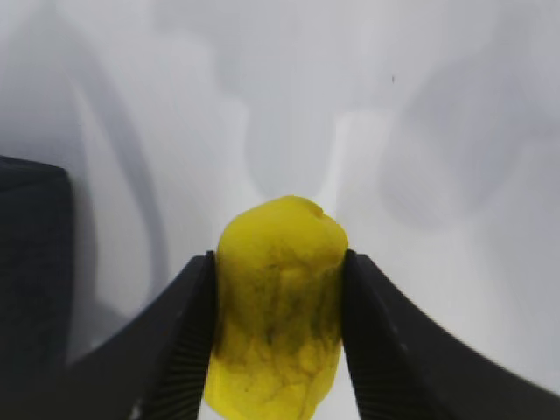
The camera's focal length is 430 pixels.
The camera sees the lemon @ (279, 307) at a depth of 11 cm.
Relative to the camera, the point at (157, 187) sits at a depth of 23 cm.
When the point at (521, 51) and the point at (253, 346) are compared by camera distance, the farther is the point at (521, 51).
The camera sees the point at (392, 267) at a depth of 21 cm.
